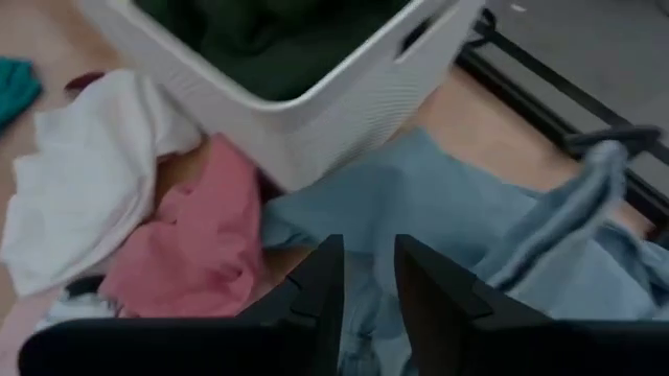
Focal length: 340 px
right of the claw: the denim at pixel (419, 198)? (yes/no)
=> Yes.
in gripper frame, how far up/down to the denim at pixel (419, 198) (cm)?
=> It's 3.6 centimeters down in the gripper's frame.
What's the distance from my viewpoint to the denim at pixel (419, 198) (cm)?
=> Looks like 24.2 centimeters.
